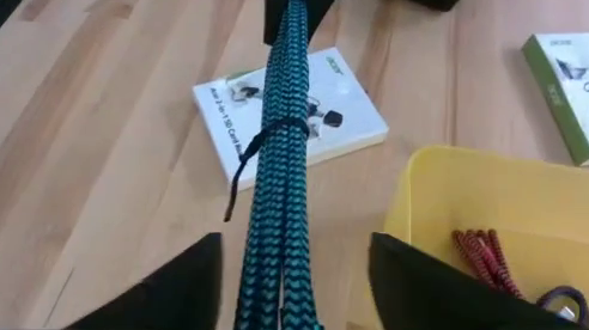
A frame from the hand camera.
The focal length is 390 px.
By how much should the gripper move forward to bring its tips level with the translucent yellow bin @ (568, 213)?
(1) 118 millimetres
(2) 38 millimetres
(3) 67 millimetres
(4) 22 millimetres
1
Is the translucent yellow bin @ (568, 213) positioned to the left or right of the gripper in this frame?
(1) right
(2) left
1
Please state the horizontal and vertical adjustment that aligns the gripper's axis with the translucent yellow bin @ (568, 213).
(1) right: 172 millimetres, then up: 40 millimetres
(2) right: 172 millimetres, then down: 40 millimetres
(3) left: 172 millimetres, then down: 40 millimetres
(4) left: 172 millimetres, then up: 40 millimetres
2
